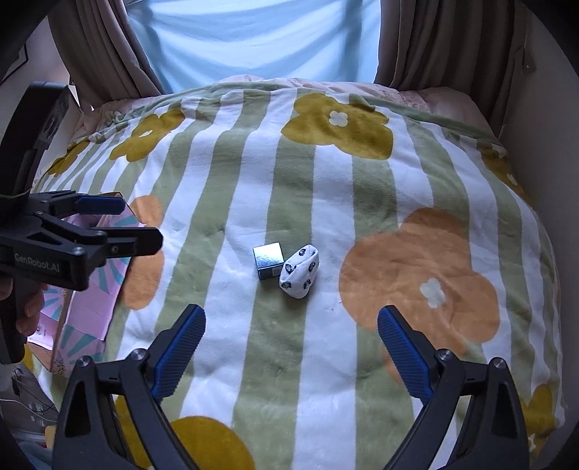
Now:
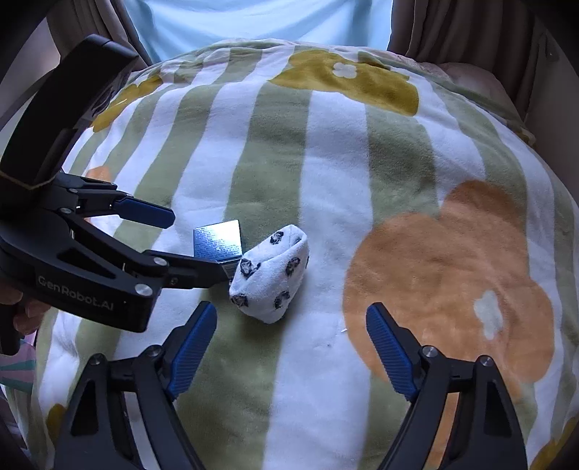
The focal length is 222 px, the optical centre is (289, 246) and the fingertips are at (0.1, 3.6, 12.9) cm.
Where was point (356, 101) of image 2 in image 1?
[346, 152]
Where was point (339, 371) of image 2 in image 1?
[339, 323]
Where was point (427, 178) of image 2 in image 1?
[391, 209]
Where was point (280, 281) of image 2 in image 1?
[306, 274]
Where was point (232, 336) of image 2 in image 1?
[279, 307]
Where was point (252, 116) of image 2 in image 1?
[274, 167]
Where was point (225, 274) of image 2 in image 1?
[273, 273]
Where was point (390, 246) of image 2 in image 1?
[365, 254]
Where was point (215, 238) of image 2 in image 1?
[267, 253]
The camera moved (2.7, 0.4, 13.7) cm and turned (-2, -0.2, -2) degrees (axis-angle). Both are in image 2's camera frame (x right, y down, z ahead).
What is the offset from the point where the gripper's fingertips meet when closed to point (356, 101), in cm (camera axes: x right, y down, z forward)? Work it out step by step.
Same point in image 1: (346, 152)
Lens distortion: too large to triangulate
Depth by eye ≈ 22.7 cm
Right of the camera ≈ 8.5 cm
Down from the camera ≈ -18.5 cm
Offset = (right, down, depth) - fingertips = (8.5, -18.5, 22.7) - (0.1, 3.6, 12.9) = (8.4, -22.1, 9.8) cm
Between the fingers? no
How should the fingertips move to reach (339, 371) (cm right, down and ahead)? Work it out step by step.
Same point in image 1: (339, 323)
Lens distortion: too large to triangulate
Depth by eye ≈ 13.4 cm
Right of the camera ≈ 3.5 cm
Down from the camera ≈ 8.7 cm
Offset = (right, down, depth) - fingertips = (3.5, 8.7, 13.4) - (0.1, 3.6, 12.9) = (3.4, 5.1, 0.5) cm
Between the fingers? no
